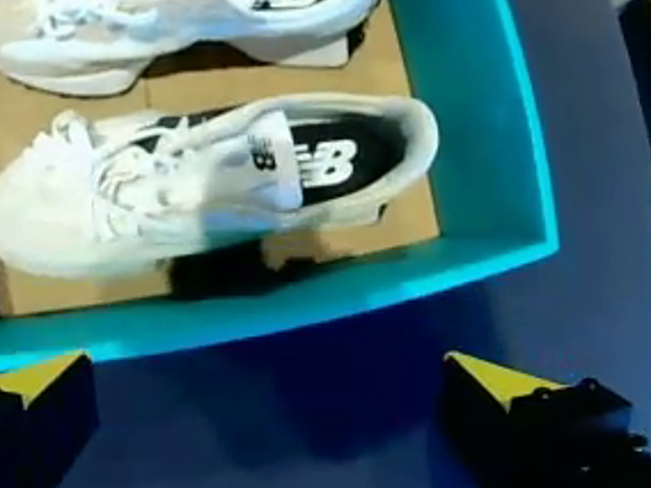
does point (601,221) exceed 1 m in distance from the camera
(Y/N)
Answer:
N.
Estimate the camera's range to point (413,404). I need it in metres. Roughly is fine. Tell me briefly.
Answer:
Point (413,404) is at a depth of 0.39 m.
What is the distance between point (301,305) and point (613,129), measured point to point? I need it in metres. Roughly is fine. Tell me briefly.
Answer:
From point (301,305) to point (613,129) it is 0.42 m.
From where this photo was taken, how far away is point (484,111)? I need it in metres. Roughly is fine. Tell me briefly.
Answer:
The range from the camera to point (484,111) is 0.29 m.
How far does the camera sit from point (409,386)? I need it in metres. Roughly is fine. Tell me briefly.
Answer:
The picture puts point (409,386) at a depth of 0.39 m.
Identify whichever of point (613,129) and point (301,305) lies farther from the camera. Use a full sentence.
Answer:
In this photo, of point (613,129) and point (301,305), the more distant one is point (613,129).
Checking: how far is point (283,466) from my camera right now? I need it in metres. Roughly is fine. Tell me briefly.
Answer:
By my estimate, point (283,466) is 0.37 m from the camera.
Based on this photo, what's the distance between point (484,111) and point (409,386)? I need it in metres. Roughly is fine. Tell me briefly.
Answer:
distance from point (484,111) to point (409,386) is roughly 0.23 m
